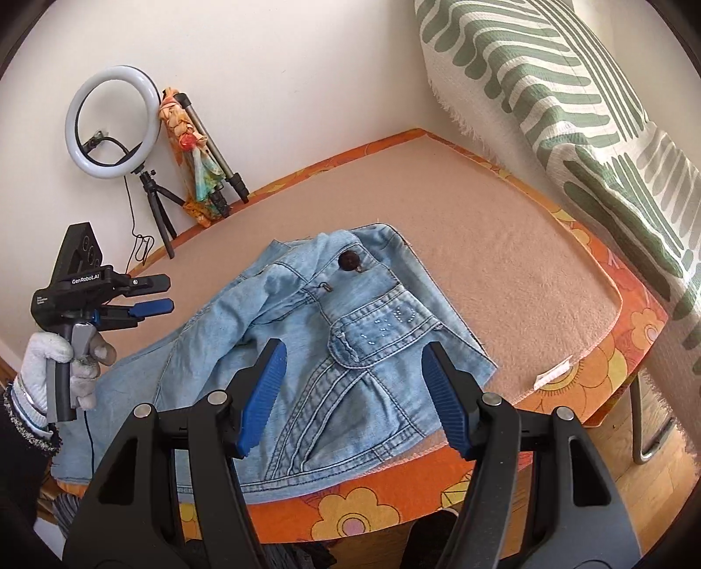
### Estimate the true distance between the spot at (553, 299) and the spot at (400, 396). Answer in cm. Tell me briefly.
Estimated: 17.5 cm.

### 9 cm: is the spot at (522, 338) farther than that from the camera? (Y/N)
Y

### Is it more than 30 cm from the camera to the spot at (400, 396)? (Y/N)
N

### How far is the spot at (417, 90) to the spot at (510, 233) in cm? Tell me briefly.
About 46.8 cm.

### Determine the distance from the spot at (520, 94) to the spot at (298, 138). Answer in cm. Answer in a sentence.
I get 46.3 cm.

